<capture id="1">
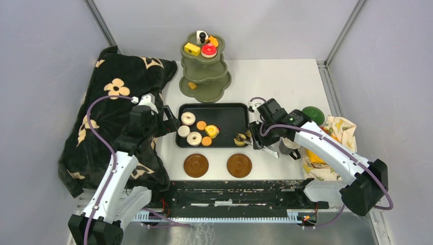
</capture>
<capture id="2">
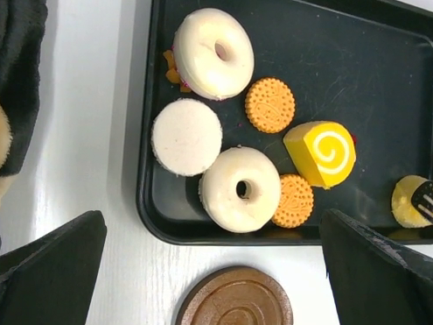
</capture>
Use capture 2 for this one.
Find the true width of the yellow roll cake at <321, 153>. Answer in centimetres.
about 5.6 centimeters
